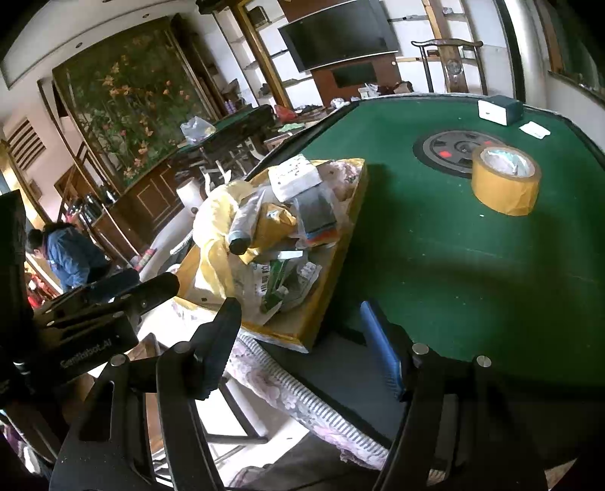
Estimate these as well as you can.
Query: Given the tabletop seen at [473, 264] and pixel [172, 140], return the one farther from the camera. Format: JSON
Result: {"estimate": "pixel [172, 140]"}
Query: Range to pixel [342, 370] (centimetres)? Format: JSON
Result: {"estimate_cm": 17}
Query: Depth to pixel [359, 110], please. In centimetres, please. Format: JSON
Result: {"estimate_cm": 72}
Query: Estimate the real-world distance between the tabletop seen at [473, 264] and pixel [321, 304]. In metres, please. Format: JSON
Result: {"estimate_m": 0.18}
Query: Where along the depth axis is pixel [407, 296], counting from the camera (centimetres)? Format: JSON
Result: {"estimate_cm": 22}
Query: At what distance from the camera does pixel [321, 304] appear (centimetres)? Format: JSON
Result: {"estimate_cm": 21}
